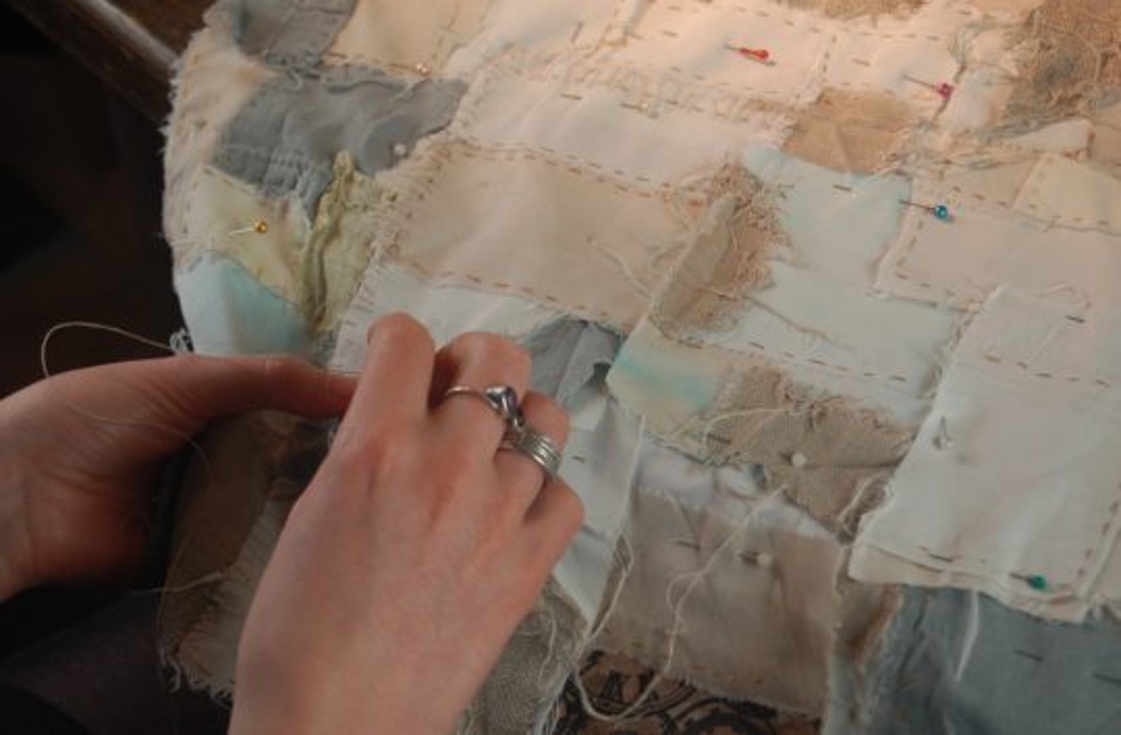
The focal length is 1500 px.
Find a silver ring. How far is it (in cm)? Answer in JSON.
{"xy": [495, 403], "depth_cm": 42.0}
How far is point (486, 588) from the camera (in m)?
0.409
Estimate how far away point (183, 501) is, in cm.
49.6
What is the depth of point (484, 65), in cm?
57.2
